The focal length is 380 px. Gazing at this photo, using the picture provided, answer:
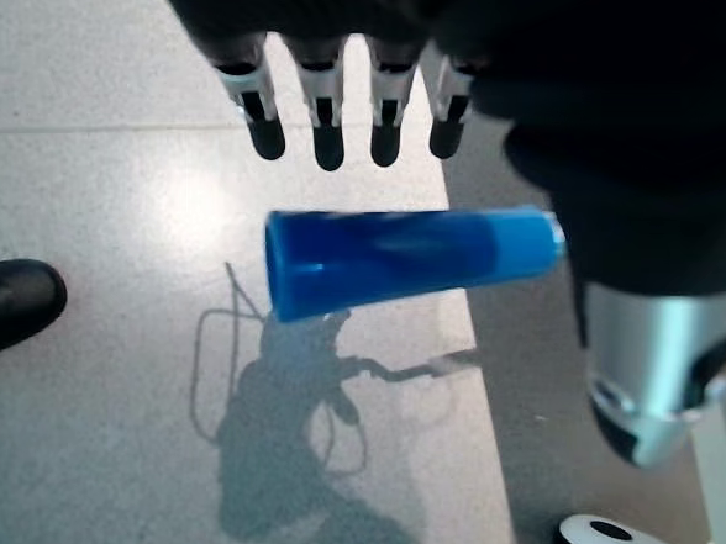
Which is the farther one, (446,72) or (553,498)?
(553,498)

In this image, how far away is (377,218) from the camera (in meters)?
0.116

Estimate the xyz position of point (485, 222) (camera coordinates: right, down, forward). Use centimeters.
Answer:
(4.2, -1.7, 13.3)

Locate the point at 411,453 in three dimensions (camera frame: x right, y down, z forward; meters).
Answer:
(0.055, 0.206, 0.430)

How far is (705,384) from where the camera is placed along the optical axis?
0.100 meters

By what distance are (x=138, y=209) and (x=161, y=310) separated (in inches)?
4.03

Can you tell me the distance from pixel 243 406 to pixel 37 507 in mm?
182

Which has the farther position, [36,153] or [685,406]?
[36,153]

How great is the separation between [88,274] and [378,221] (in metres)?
0.363

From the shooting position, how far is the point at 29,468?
32.8 centimetres

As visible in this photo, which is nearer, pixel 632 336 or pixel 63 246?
pixel 632 336

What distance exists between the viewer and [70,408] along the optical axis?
1.133 feet

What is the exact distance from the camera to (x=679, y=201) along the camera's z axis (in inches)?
2.52

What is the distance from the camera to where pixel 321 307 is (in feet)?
0.355

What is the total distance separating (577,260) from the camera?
0.092 meters

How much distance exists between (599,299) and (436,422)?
0.388 meters

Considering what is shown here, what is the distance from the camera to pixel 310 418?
404 millimetres
